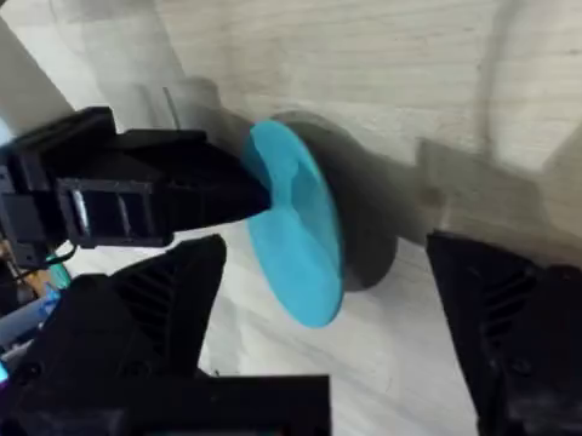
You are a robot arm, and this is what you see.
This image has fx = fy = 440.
### Would you say the tilted plate @ (292, 236) or the spot at (469, 164) is farther from the camera? Answer in a sentence.
My answer is the tilted plate @ (292, 236).

### Kindly provide the distance between the tilted plate @ (292, 236) and the spot at (512, 113). Tell me briefly.
approx 13.6 cm

### Can you tell me whether the spot at (329, 137) or the spot at (109, 79) is closer to the camera? Answer in a sentence.
The spot at (329, 137) is the nearer one.

### distance camera the spot at (558, 211)
Answer in a sentence.
I'd say 15.8 cm.

### For this image, determine the depth of the spot at (67, 58). Answer in a sentence.
The camera is 40.6 cm from the spot at (67, 58).

### The spot at (445, 207): how much farther than the spot at (512, 113)? Tell me briefly.
By about 3.8 cm.

### How long would a straight line from the spot at (109, 79) to the spot at (329, 137) be? Tell me briefly.
Around 22.8 cm, point to point.

### Length of the straight line joining the spot at (445, 207) and the spot at (67, 58)? Tell me briefly.
About 36.8 cm, straight-line.

